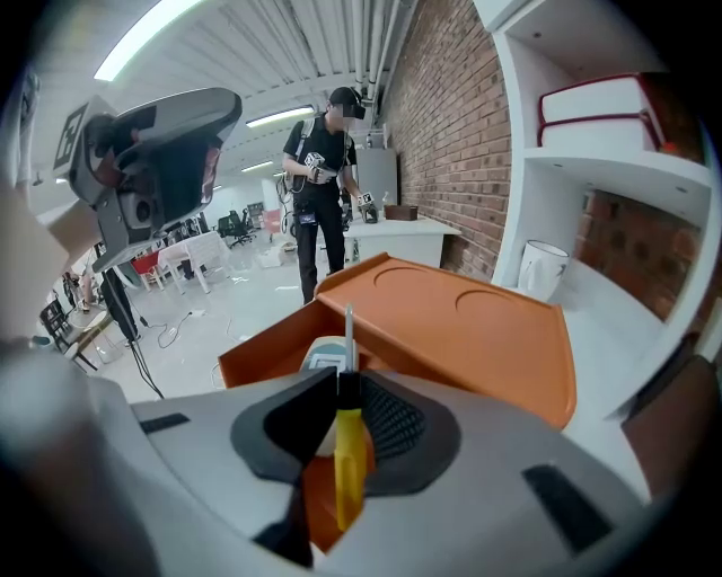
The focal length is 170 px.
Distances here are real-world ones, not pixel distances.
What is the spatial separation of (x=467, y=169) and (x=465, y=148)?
0.118 m

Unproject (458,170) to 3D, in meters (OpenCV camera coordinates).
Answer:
(0.602, -0.642, 0.741)

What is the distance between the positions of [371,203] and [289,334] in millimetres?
1103

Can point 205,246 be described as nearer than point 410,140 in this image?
No

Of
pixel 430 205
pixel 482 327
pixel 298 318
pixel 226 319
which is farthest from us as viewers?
pixel 226 319

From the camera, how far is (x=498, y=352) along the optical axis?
10.1 centimetres

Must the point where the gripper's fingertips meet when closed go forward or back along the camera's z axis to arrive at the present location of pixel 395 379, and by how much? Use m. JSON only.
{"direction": "back", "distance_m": 0.018}

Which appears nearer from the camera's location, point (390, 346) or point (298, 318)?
point (390, 346)

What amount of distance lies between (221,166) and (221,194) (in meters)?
0.781

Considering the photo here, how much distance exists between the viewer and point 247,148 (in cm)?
303.2

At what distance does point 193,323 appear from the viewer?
152.0 centimetres

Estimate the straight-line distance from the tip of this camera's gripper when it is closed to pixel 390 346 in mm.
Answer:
50

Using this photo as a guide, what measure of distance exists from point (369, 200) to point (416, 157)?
798mm

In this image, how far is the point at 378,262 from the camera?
0.247m

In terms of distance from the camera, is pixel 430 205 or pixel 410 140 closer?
pixel 430 205

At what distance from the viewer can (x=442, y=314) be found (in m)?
0.145

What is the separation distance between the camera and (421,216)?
1.244 meters

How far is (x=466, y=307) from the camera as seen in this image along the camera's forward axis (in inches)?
5.85

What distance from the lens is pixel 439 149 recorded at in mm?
873

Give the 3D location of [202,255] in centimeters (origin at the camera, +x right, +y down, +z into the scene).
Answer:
(-224.2, -47.7, 209.8)

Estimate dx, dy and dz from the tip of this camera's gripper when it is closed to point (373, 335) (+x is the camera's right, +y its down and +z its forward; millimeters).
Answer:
(28, -11, 37)

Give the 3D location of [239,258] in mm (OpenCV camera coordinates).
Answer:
(-2381, -604, 3299)

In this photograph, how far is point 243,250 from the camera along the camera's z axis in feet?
12.240

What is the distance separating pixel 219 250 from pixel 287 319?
3218 millimetres

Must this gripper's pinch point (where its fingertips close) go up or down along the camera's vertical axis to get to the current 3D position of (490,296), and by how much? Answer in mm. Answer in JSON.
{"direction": "up", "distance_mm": 42}

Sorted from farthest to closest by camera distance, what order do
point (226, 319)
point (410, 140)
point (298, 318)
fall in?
1. point (226, 319)
2. point (410, 140)
3. point (298, 318)

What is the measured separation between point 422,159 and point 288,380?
168.6 cm
